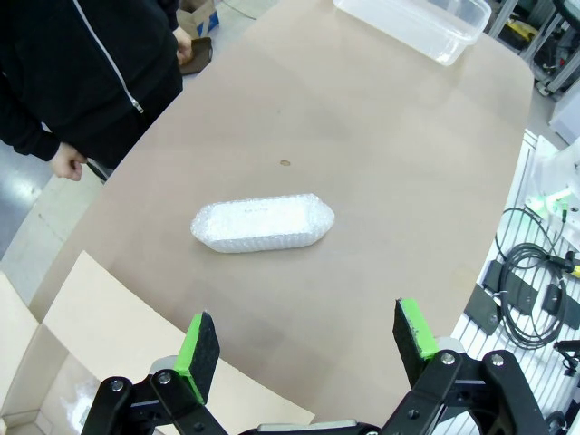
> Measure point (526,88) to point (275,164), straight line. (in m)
about 0.608 metres
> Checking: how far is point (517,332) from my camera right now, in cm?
about 53.5 centimetres
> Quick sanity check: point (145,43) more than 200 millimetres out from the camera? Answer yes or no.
yes
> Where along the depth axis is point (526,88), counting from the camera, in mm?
about 564 millimetres
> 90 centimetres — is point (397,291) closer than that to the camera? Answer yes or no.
yes
